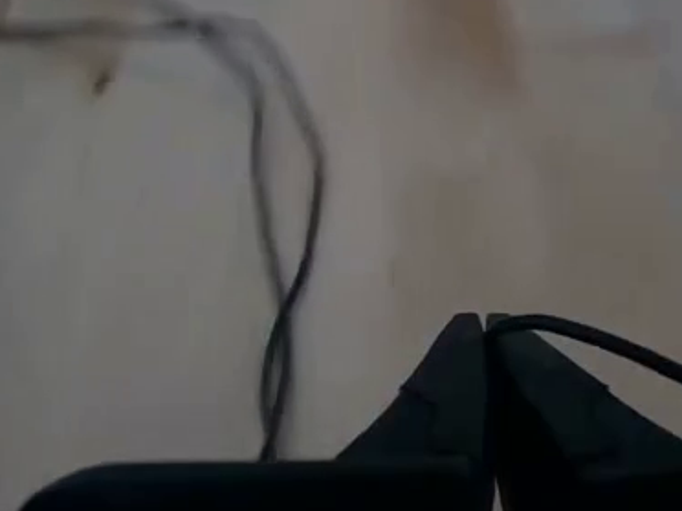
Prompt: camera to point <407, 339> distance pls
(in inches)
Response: 6.1 inches.

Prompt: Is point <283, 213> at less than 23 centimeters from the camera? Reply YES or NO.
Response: YES.

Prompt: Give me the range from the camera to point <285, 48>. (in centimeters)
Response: 20.1 centimeters.

